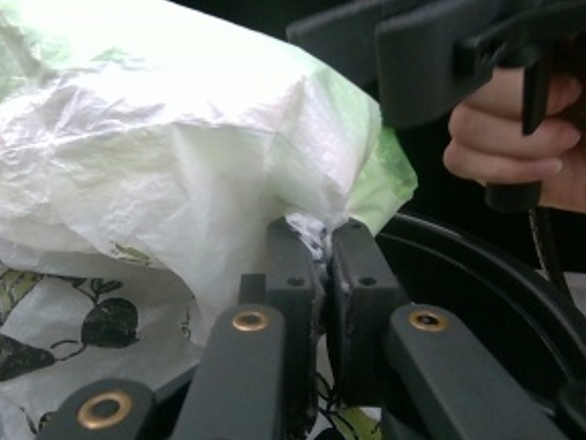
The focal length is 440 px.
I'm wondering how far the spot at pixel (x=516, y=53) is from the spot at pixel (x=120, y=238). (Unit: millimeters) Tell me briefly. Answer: Around 113mm.
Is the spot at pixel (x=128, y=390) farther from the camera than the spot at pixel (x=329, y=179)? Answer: no
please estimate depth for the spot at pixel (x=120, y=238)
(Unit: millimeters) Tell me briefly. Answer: Close to 86mm.
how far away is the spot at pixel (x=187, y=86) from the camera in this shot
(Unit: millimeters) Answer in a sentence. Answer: Its depth is about 91mm.
